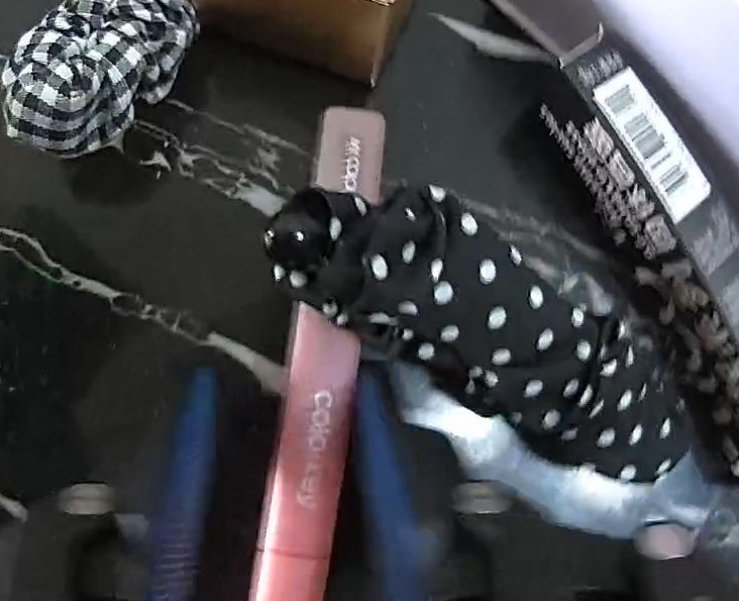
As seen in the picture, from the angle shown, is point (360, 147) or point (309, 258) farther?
point (360, 147)

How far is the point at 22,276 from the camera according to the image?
12.6cm

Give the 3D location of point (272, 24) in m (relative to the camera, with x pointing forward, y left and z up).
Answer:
(0.123, 0.020, 0.059)

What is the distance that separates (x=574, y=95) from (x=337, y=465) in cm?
8.9

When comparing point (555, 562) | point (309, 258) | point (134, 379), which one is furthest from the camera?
point (134, 379)

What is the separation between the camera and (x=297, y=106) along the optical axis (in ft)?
0.453

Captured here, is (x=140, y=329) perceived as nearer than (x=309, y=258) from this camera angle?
No

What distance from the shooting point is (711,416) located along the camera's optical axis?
0.458ft

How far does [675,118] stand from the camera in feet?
0.432

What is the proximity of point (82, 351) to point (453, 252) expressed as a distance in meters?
0.082

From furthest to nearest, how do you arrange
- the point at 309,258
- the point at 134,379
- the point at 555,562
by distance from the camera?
the point at 134,379 > the point at 309,258 > the point at 555,562

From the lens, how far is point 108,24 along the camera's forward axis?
112 millimetres

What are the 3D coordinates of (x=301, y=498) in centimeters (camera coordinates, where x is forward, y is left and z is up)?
(11.6, 1.2, -3.8)

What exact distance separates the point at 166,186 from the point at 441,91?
0.069 meters

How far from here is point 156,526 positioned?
7.7cm

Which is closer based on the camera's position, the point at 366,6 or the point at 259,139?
the point at 366,6

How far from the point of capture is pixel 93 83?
0.105 metres

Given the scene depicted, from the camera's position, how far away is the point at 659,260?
12.8 centimetres

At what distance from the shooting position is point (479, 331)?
11.0cm

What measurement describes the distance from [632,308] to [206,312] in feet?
0.325

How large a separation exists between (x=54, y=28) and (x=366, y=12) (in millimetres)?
65

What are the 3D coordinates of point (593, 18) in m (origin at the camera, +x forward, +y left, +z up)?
(0.127, -0.054, 0.062)

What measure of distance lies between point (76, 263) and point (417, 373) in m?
0.079
